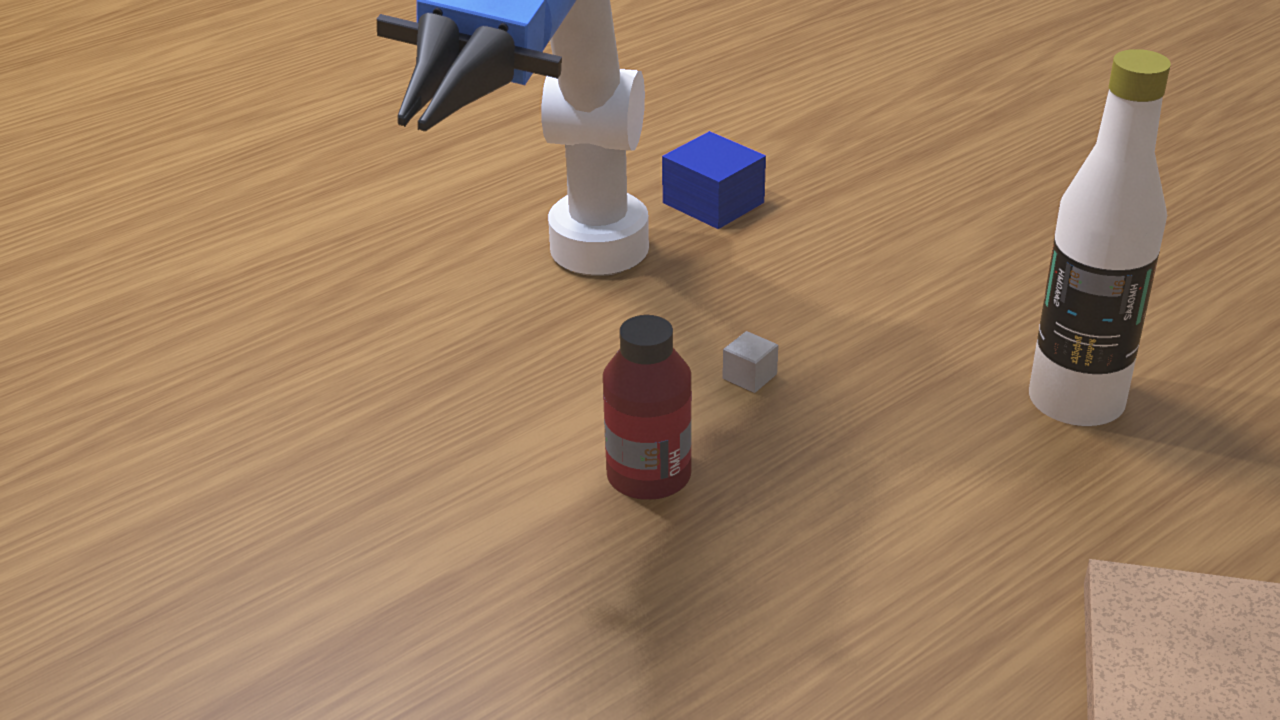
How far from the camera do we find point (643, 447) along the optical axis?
2.864 ft

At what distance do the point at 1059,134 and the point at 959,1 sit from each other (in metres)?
0.27

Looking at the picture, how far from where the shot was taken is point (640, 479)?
888 mm

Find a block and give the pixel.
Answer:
(750, 361)

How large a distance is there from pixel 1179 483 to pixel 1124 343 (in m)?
0.09

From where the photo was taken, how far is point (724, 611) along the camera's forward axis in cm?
82.3

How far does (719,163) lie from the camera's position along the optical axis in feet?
3.72

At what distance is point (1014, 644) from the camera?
2.626 feet

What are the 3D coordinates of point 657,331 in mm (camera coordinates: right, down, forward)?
(10, -16, 854)

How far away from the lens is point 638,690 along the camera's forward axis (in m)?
0.78

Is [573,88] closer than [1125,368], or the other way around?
[1125,368]

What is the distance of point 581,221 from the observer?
107.9 cm

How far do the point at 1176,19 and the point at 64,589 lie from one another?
43.06 inches

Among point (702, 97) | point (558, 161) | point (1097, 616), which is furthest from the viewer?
point (702, 97)

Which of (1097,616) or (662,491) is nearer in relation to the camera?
(1097,616)

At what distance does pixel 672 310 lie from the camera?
1053 millimetres

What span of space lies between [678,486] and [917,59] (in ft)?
2.03

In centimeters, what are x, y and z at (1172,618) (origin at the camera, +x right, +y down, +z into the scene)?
(27.4, 13.3, 78.6)
